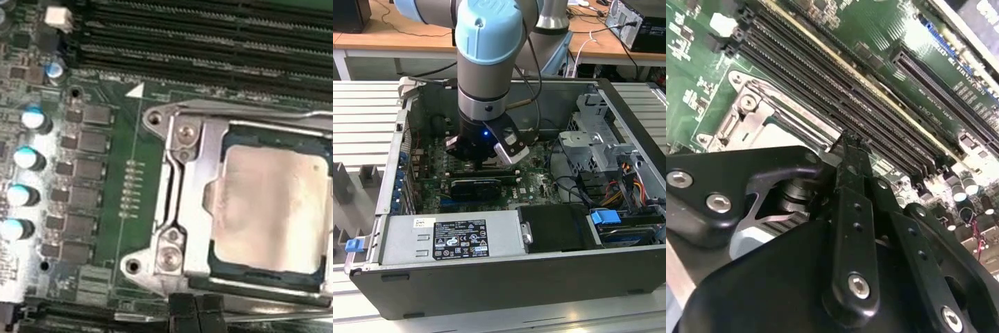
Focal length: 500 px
Prompt: Give me the range from the camera to the spot at pixel 139,58.
Response: 19.3 centimetres

Prompt: Give me the range from the camera to the thin metal lever rod at 302,317.
Response: 18.4 centimetres

Prompt: Give me the range from the camera to the cpu cover at 190,182.
Response: 18.4 centimetres

Prompt: Give me the range from the camera to the spot at pixel 9,63.
Response: 19.4 centimetres

Prompt: Give me the range from the camera to the spot at pixel 139,156.
Response: 19.0 centimetres

Prompt: Give me the range from the camera to the spot at pixel 272,219.
Response: 18.1 centimetres

Prompt: Less than 30 centimetres between the lens and the spot at pixel 128,224?
Response: yes

